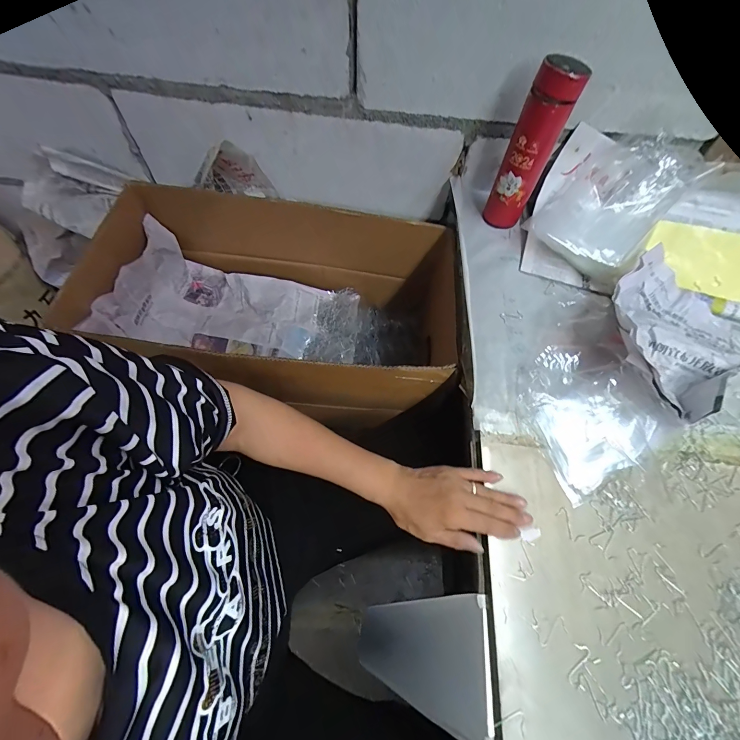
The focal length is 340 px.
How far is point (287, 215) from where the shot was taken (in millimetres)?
626

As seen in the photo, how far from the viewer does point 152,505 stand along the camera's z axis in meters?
0.23

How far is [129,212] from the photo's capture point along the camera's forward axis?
0.63m

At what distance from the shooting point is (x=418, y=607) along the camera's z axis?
1.308 feet

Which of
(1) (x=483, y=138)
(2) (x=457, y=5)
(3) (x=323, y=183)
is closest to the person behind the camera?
(2) (x=457, y=5)

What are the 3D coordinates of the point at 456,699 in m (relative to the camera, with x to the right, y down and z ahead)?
(0.086, 0.330, 0.345)

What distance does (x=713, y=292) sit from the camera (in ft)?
1.85

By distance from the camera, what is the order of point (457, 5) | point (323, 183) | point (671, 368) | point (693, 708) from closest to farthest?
point (693, 708)
point (671, 368)
point (457, 5)
point (323, 183)

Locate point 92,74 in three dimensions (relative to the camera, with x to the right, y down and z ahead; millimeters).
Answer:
(-428, -456, 531)

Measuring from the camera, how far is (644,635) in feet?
1.15

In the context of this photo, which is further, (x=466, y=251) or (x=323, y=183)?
(x=323, y=183)

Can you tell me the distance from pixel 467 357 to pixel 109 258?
764mm

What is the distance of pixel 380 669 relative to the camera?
40.2cm

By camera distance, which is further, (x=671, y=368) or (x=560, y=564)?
(x=671, y=368)

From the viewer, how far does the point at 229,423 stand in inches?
13.55

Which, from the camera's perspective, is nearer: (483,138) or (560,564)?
(560,564)

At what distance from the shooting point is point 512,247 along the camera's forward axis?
62.2 centimetres

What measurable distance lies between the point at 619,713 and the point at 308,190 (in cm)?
94.6

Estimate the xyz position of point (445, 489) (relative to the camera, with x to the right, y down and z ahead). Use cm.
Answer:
(8.3, 13.2, 38.0)

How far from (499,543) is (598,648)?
0.13 m

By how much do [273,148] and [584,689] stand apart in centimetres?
90.1

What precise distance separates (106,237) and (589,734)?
101.7 centimetres

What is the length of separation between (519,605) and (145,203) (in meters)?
0.81
